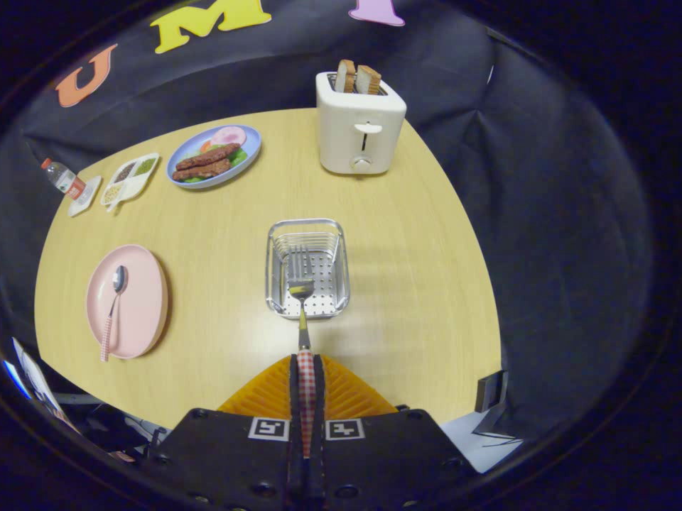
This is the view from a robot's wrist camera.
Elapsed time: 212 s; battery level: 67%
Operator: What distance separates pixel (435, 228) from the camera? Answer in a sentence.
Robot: It's about 355 mm away.
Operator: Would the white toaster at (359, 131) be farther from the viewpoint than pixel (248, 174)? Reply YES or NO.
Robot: NO.
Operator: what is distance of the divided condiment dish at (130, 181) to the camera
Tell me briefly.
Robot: Close to 320 mm.
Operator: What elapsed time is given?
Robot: 212 s
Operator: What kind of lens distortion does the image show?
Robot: Wide fisheye distortion with dark corners
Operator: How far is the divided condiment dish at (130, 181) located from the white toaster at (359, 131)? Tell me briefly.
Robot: Straight line: 500 mm.
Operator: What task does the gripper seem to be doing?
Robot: Moving a fork at a metal basket
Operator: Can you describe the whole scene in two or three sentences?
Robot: A gripper holds a fork with a red-and-white checked handle above a metal basket on a light wooden table. Around it are a white toaster with bread in it, a blue plate of food, a divided dish, a bottle and a pink plate with a spoon on it. Dark fabric surrounds the table, with colourful letters along the top.
